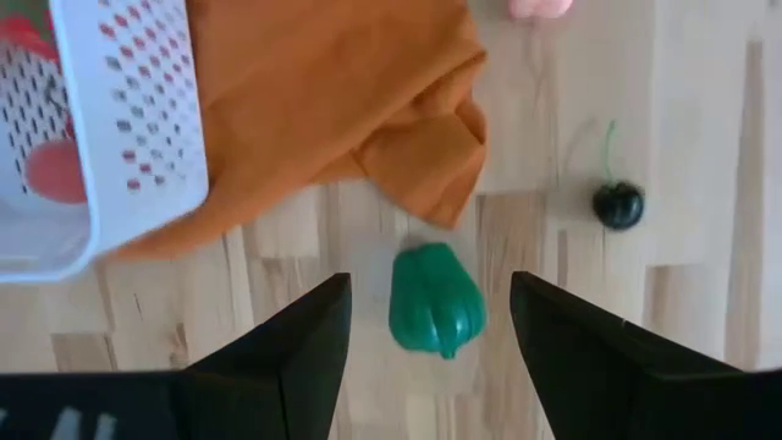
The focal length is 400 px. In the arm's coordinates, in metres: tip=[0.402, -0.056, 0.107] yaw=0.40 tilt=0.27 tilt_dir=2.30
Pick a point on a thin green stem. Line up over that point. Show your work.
Thin green stem: pixel (607, 149)
Where the gripper would land: (435, 233)
Gap right in the image ≈ 0.089 m
Gap up in the image ≈ 0.046 m
Image right, in the arm's axes = (cos(yaw), sin(yaw)) = (cos(0.40), sin(0.40)) = (0.921, 0.389)
Image up, in the arm's axes = (-sin(yaw), cos(yaw)) = (-0.389, 0.921)
Move = gap right × image right + gap up × image up = 0.089 × (0.921, 0.389) + 0.046 × (-0.389, 0.921) = (0.064, 0.077) m
New position = tip + move = (0.402, -0.056) + (0.064, 0.077) = (0.466, 0.021) m
Distance to move = √(0.064² + 0.077²) = 0.100 m
Lined up already (within 0.02 m)? 0.100 ≥ 0.02, so no
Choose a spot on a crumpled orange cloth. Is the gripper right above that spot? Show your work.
Crumpled orange cloth: pixel (330, 84)
Where the gripper would land: (435, 233)
Gap right in the image ≈ -0.053 m
Gap up in the image ≈ 0.077 m
Image right, in the arm's axes = (cos(yaw), sin(yaw)) = (cos(0.40), sin(0.40)) = (0.921, 0.389)
Image up, in the arm's axes = (-sin(yaw), cos(yaw)) = (-0.389, 0.921)
Move = gap right × image right + gap up × image up = -0.053 × (0.921, 0.389) + 0.077 × (-0.389, 0.921) = (-0.079, 0.050) m
New position = tip + move = (0.402, -0.056) + (-0.079, 0.050) = (0.323, -0.006) m
Distance to move = √((-0.079)² + 0.050²) = 0.093 m
Lined up (within 0.02 m)? 0.093 ≥ 0.02, so no
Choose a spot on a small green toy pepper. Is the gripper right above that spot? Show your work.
Small green toy pepper: pixel (436, 300)
Where the gripper would land: (435, 233)
Gap right in the image ≈ 0.001 m
Gap up in the image ≈ -0.026 m
Image right, in the arm's axes = (cos(yaw), sin(yaw)) = (cos(0.40), sin(0.40)) = (0.921, 0.389)
Image up, in the arm's axes = (-sin(yaw), cos(yaw)) = (-0.389, 0.921)
Move = gap right × image right + gap up × image up = 0.001 × (0.921, 0.389) + (-0.026) × (-0.389, 0.921) = (0.011, -0.024) m
New position = tip + move = (0.402, -0.056) + (0.011, -0.024) = (0.413, -0.080) m
Distance to move = √(0.011² + (-0.024)²) = 0.026 m
Lined up (within 0.02 m)? 0.026 ≥ 0.02, so no
